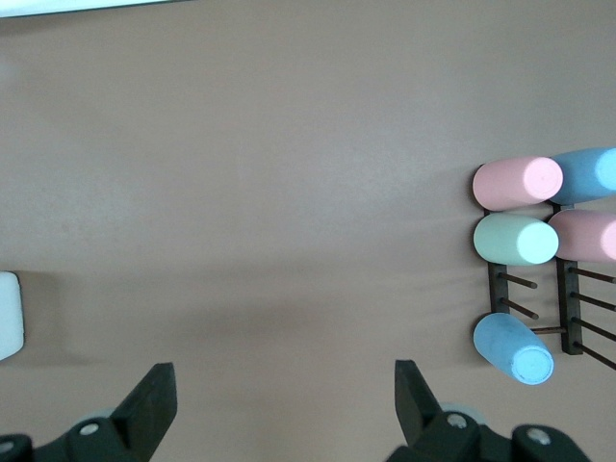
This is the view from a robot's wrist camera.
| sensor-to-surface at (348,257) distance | 23.6 in |
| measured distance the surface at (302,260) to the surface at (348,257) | 2.9 in |
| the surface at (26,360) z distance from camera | 25.1 in |
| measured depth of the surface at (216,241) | 24.0 in |
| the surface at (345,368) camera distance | 24.0 in |
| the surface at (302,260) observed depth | 23.7 in |
